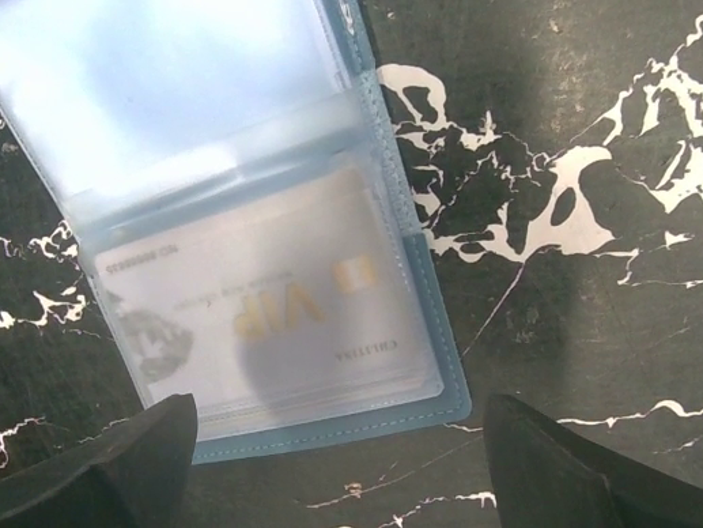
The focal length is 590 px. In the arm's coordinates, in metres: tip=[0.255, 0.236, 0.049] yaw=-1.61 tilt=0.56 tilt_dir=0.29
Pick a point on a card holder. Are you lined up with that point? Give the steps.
Card holder: pixel (191, 106)
Spot straight below the gripper: (354, 371)
Gap right in the picture ≈ -0.043 m
Gap up in the picture ≈ 0.071 m
Picture right, in the arm's axes = (cos(yaw), sin(yaw)) = (cos(-1.61), sin(-1.61)) = (-0.039, -0.999)
Picture up, in the arm's axes = (-sin(yaw), cos(yaw)) = (0.999, -0.039)
Move = gap right · picture right + gap up · picture up = -0.043 · (-0.039, -0.999) + 0.071 · (0.999, -0.039) = (0.073, 0.040) m
New position = tip + move = (0.255, 0.236) + (0.073, 0.040) = (0.328, 0.276) m
Length of the move = √(0.073² + 0.040²) = 0.083 m
Lined up (within 0.02 m)? 0.083 ≥ 0.02, so no
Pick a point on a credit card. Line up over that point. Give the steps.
Credit card: pixel (259, 297)
Spot straight below the gripper: (354, 371)
Gap right in the picture ≈ -0.027 m
Gap up in the picture ≈ 0.020 m
Picture right, in the arm's axes = (cos(yaw), sin(yaw)) = (cos(-1.61), sin(-1.61)) = (-0.039, -0.999)
Picture up, in the arm's axes = (-sin(yaw), cos(yaw)) = (0.999, -0.039)
Move = gap right · picture right + gap up · picture up = -0.027 · (-0.039, -0.999) + 0.020 · (0.999, -0.039) = (0.021, 0.026) m
New position = tip + move = (0.255, 0.236) + (0.021, 0.026) = (0.276, 0.262) m
Length of the move = √(0.021² + 0.026²) = 0.033 m
Lined up before moving (within 0.02 m)? 0.033 ≥ 0.02, so no
